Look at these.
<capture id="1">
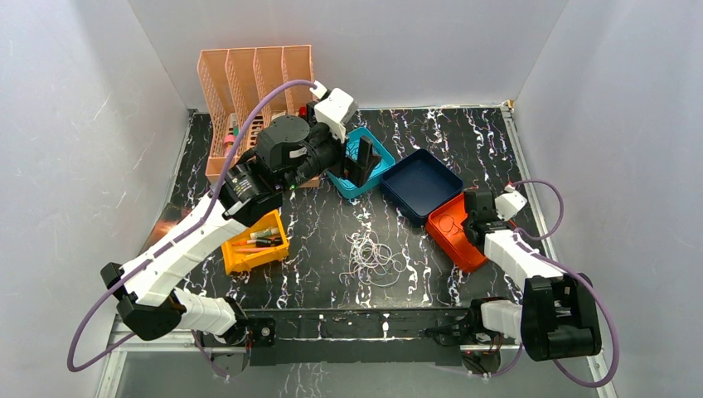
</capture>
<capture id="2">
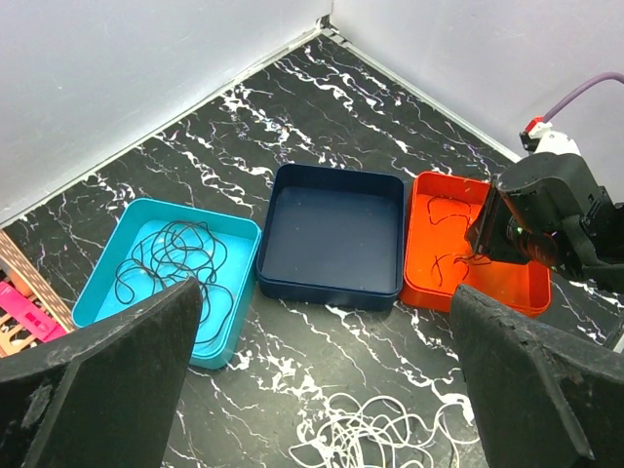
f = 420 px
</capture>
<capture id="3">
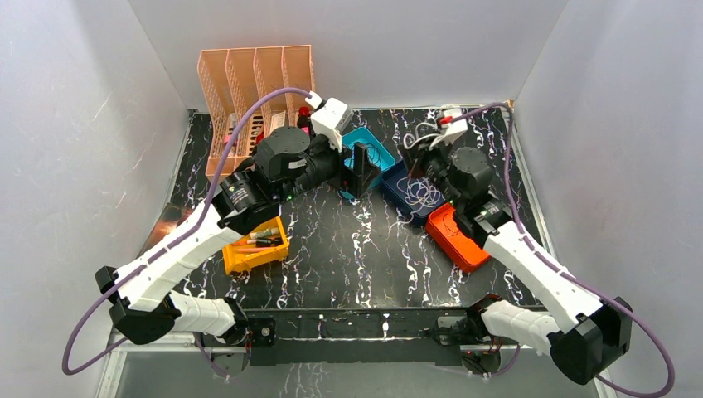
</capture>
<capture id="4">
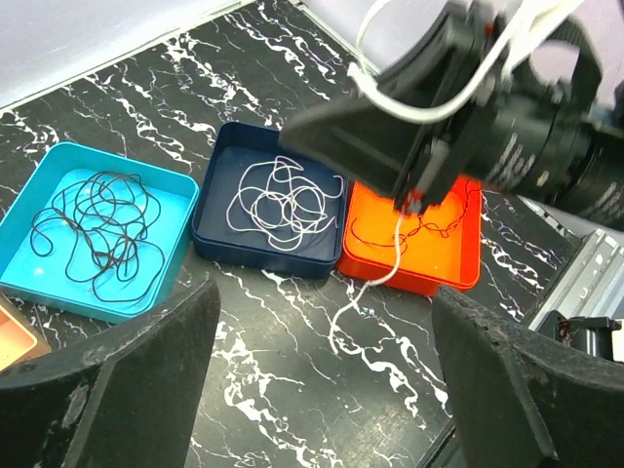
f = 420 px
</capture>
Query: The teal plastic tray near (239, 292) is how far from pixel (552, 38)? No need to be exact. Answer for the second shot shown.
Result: It comes to 54 centimetres.
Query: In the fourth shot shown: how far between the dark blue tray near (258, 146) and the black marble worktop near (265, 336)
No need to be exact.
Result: About 28 centimetres apart.
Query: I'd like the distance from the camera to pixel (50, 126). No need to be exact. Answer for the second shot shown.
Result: Approximately 59 centimetres.
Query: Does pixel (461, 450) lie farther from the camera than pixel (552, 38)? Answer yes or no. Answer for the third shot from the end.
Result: no
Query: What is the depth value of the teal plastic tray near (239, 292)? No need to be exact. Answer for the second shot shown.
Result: Approximately 51 centimetres.
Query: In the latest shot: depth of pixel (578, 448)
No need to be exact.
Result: Depth: 6 centimetres.
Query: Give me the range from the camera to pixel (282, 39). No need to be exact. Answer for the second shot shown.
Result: That's 81 centimetres.
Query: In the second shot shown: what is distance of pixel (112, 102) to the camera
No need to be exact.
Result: Pixel (112, 102) sits about 64 centimetres away.
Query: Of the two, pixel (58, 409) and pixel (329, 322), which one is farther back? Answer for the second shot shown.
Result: Pixel (329, 322) is the farther one.
